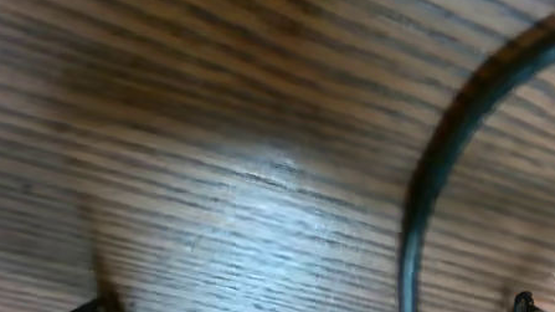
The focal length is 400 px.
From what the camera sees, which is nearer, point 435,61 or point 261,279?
point 435,61

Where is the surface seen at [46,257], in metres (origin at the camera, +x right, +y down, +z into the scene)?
(-0.050, 0.022, 0.091)

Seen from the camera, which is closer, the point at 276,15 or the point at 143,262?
the point at 276,15

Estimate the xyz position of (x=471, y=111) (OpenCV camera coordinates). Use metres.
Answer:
(0.035, -0.008, 0.070)

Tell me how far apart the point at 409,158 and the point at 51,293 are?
86mm

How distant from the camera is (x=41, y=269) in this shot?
93 mm

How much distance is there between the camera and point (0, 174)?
3.23 inches

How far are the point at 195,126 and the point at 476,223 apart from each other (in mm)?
61

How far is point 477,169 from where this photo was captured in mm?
76

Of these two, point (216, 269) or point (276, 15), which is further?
point (216, 269)

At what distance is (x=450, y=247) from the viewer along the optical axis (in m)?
0.085

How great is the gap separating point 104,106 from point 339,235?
0.169ft

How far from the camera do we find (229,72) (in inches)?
2.79

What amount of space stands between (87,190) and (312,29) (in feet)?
0.176

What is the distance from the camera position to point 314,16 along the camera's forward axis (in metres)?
0.066

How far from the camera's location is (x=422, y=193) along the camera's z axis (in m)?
0.079

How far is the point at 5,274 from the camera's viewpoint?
9.4 cm

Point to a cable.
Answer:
(417, 252)
